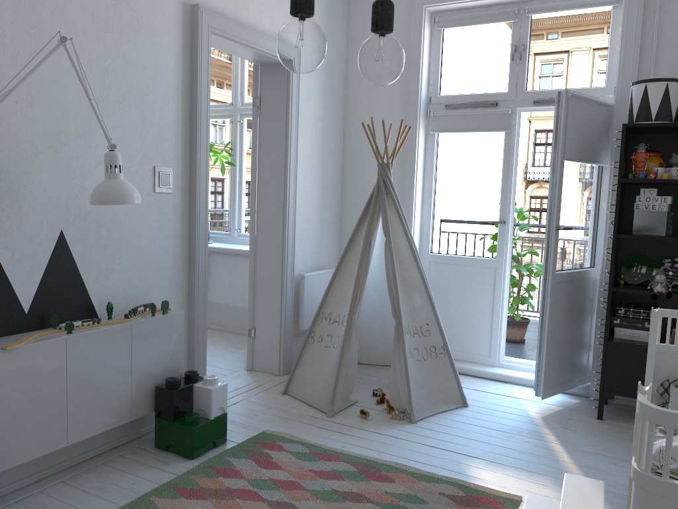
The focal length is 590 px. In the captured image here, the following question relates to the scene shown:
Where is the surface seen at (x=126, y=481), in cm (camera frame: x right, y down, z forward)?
(-89, 93, 246)

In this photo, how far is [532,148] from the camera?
2529 centimetres

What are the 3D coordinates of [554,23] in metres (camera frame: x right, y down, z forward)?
(1.41, -1.54, 3.84)

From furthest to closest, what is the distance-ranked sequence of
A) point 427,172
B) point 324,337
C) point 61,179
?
point 427,172
point 324,337
point 61,179

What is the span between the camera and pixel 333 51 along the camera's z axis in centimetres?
427

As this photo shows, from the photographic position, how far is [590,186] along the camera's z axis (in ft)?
11.9

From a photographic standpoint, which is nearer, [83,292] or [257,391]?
[83,292]

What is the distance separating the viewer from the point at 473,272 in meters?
4.22

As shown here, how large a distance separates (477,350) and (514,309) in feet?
2.95

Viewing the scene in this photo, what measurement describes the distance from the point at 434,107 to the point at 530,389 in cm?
208

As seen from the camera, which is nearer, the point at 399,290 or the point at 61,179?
the point at 61,179

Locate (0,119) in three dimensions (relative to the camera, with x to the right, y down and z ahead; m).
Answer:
(-1.28, -0.53, 2.22)

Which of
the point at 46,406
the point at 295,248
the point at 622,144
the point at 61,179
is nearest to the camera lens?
the point at 46,406

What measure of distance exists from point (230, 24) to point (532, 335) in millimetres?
3771

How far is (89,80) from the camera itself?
253 cm

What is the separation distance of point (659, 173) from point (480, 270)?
135cm

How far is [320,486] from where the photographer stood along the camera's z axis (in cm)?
247

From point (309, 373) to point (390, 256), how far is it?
0.87 meters

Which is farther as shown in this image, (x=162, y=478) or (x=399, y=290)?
(x=399, y=290)

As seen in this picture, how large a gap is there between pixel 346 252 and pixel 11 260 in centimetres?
191

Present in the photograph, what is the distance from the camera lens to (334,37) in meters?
4.27

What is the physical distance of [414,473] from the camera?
2622 millimetres

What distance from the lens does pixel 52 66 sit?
238 centimetres
